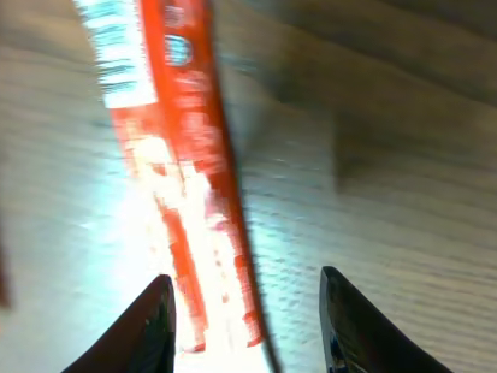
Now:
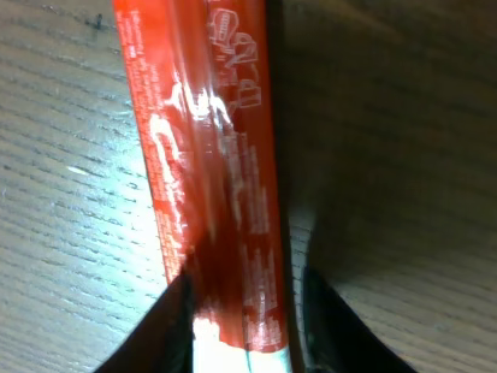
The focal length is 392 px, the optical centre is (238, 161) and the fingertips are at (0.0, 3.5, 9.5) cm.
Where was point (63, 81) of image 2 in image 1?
[78, 163]
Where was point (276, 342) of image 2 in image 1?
[252, 339]
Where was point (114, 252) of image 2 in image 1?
[124, 283]
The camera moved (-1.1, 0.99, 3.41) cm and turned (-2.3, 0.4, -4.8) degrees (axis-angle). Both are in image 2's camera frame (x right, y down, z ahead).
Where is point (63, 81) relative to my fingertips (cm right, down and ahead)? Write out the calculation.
Match in image 1: (78, 163)
Lens distortion: small
With the camera's turn undone = (78, 163) rotated by (2.3, -0.4, 4.8) degrees = (76, 134)
Disparity in y = 134 - 81 = 53 px
Pixels from centre = 134 - 161 = -27 px
Depth = (focal length × move down - pixels from centre × move ahead) / disparity = (392 × 0.99 - (-27) × 3.41) / 53 = (388.08 - (-92.07)) / 53 = 480.15 / 53 = 9.1 cm
Right of the camera = (x - centre x) × depth / focal length = (63 - 238) × 9.1 / 392 = -4.1 cm
Down from the camera = (y - centre y) × depth / focal length = (81 - 161) × 9.1 / 392 = -1.9 cm
From the fingertips = (right, down, depth) - fingertips = (-4.1, -1.9, 9.1) - (0.0, 3.5, 9.5) = (-4.1, -5.4, -0.4) cm
Between the fingers? no
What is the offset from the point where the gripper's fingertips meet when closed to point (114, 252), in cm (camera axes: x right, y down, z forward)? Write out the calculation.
Match in image 1: (124, 283)
Lens distortion: small
With the camera's turn undone = (124, 283) rotated by (2.3, -0.4, 4.8) degrees = (113, 256)
Disparity in y = 256 - 252 = 4 px, too small to triangulate
Estimated depth ≈ 10.3 cm
Right of the camera = (x - centre x) × depth / focal length = (114 - 238) × 10.3 / 392 = -3.3 cm
Down from the camera = (y - centre y) × depth / focal length = (252 - 161) × 10.3 / 392 = 2.4 cm
From the fingertips = (right, down, depth) - fingertips = (-3.3, 2.4, 10.3) - (0.0, 3.5, 9.5) = (-3.3, -1.1, 0.8) cm
Between the fingers? maybe
